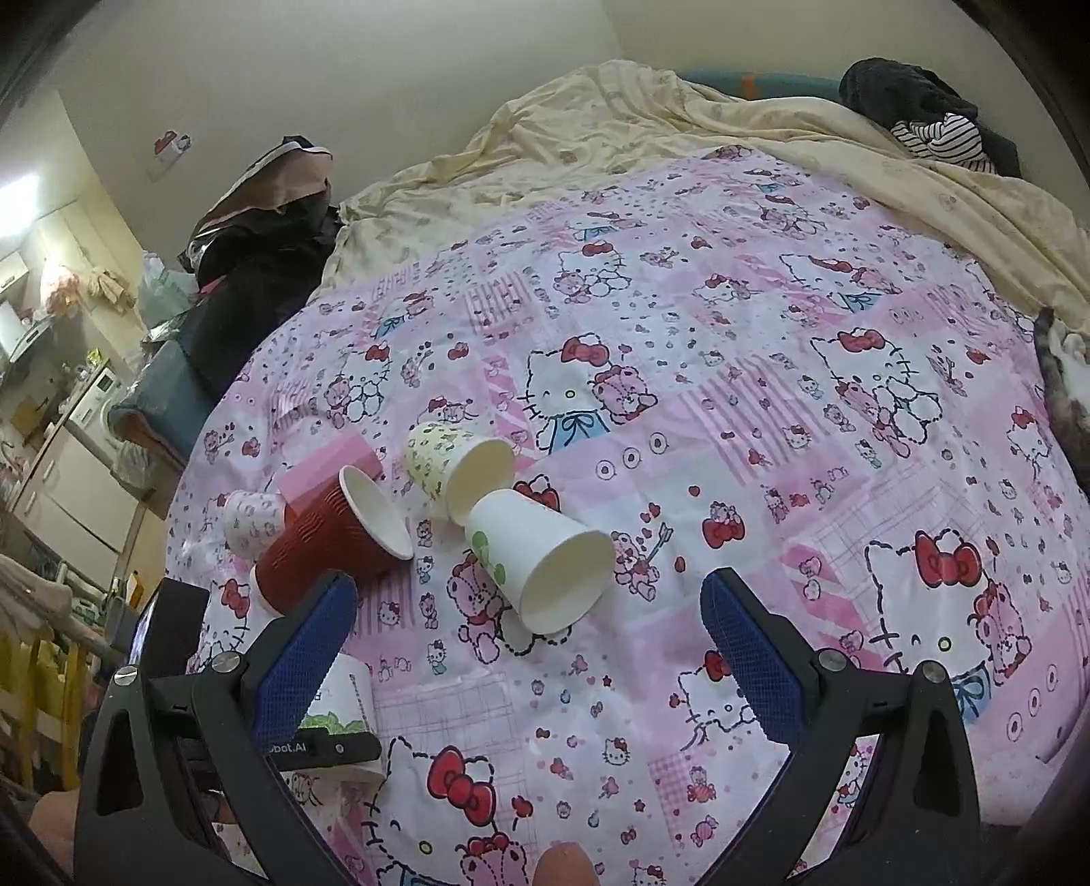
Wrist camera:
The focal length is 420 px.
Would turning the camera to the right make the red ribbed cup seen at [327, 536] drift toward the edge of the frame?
yes
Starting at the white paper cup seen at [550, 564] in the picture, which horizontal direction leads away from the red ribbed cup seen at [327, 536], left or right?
right
